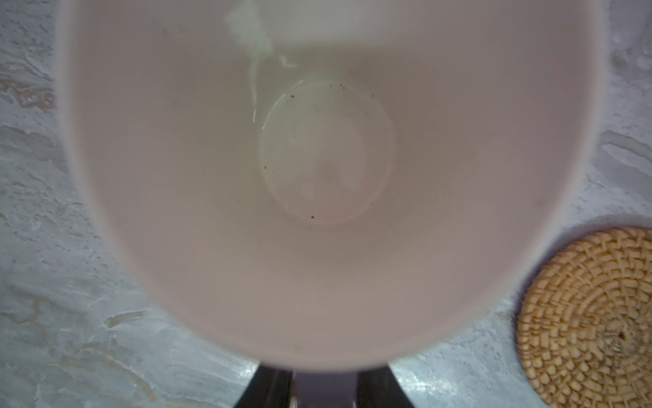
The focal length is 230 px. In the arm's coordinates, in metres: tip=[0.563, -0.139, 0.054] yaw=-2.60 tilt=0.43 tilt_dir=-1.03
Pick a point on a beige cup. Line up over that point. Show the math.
Beige cup: at (327, 162)
Spot straight below the gripper: (323, 294)
Error right in the picture ≈ 0.002 m
Error up in the picture ≈ 0.069 m
Picture right, in the arm's axes = (cos(yaw), sin(yaw)) = (cos(-2.60), sin(-2.60)) = (-0.857, -0.516)
Picture up, in the arm's axes = (-sin(yaw), cos(yaw)) = (0.516, -0.857)
Move = error right * picture right + error up * picture up = 0.002 * (-0.857, -0.516) + 0.069 * (0.516, -0.857) = (0.034, -0.060) m
Goal = tip + move = (0.563, -0.139) + (0.034, -0.060) = (0.597, -0.199) m
Length of the move = sqrt(0.034^2 + (-0.060)^2) = 0.069 m
Lined up before moving (within 0.02 m)? 0.069 >= 0.02, so no
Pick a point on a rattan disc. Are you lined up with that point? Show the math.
Rattan disc: at (585, 319)
Spot straight below the gripper: (323, 294)
Error right in the picture ≈ 0.141 m
Error up in the picture ≈ -0.011 m
Picture right, in the arm's axes = (cos(yaw), sin(yaw)) = (cos(-2.60), sin(-2.60)) = (-0.857, -0.516)
Picture up, in the arm's axes = (-sin(yaw), cos(yaw)) = (0.516, -0.857)
Move = error right * picture right + error up * picture up = 0.141 * (-0.857, -0.516) + (-0.011) * (0.516, -0.857) = (-0.127, -0.063) m
Goal = tip + move = (0.563, -0.139) + (-0.127, -0.063) = (0.436, -0.202) m
Length of the move = sqrt((-0.127)^2 + (-0.063)^2) = 0.142 m
Lined up (within 0.02 m)? 0.142 >= 0.02, so no
